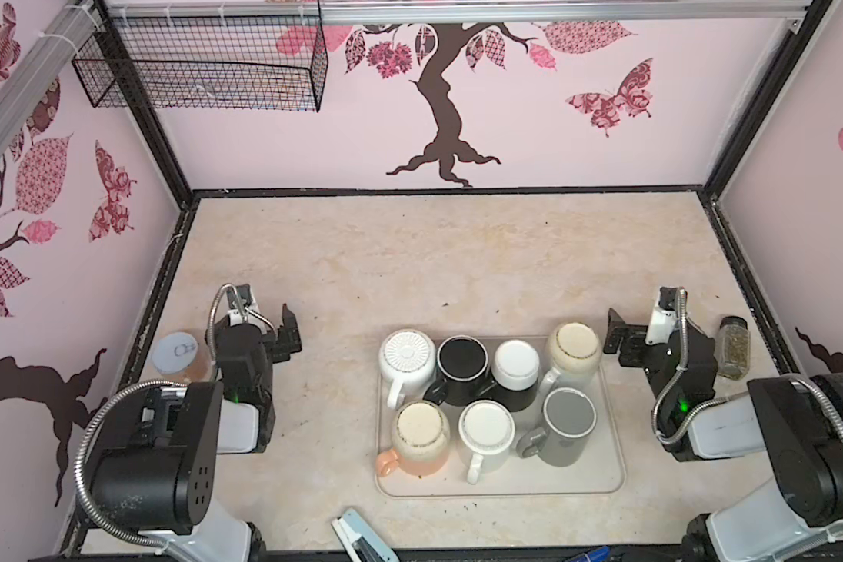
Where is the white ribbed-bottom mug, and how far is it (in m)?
(408, 358), 0.879 m
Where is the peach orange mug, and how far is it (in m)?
(421, 429), 0.801 m
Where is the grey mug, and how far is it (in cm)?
(570, 416), 79.2 cm
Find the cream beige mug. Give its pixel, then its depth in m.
(573, 347), 0.889 m
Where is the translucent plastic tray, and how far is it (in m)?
(599, 469), 0.855 m
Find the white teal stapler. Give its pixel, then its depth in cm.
(372, 557), 76.2 cm
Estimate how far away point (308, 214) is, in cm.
119.9
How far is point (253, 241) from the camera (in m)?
1.15
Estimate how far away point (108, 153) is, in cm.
98.9
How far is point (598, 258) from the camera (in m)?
1.12
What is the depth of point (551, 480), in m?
0.85
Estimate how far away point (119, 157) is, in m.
1.00
